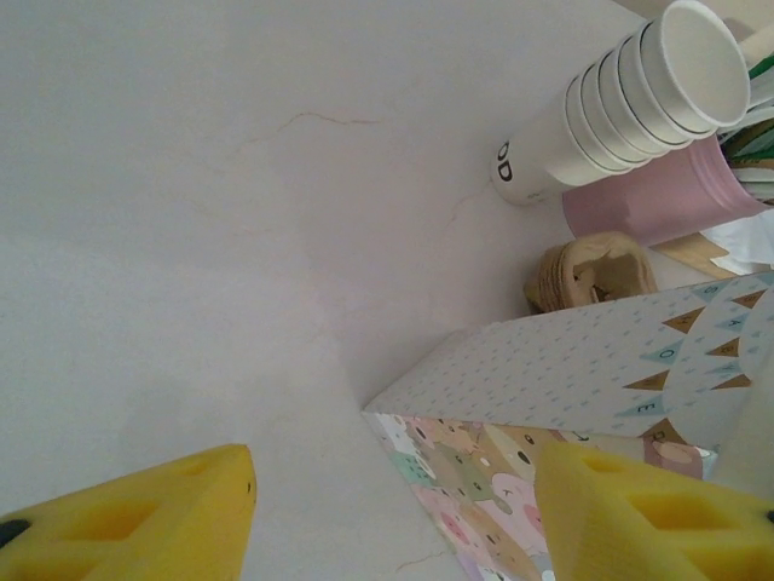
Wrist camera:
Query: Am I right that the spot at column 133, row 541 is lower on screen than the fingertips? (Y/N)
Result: Y.
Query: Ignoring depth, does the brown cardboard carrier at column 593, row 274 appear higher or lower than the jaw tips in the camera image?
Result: In the camera image, the brown cardboard carrier at column 593, row 274 appears higher than the jaw tips.
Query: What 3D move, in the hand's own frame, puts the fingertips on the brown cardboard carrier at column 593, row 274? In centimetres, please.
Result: The TCP reaches the brown cardboard carrier at column 593, row 274 after a tool-frame translation of 18.7 cm right, 10.6 cm down and 33.6 cm forward.
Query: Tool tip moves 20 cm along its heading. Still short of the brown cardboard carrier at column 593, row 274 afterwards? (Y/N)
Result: Y
